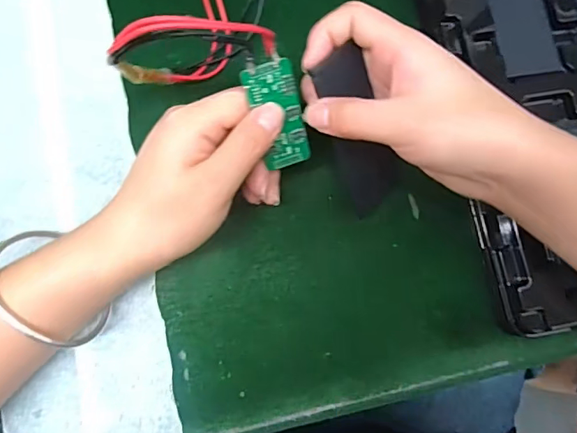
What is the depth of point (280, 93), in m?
0.24
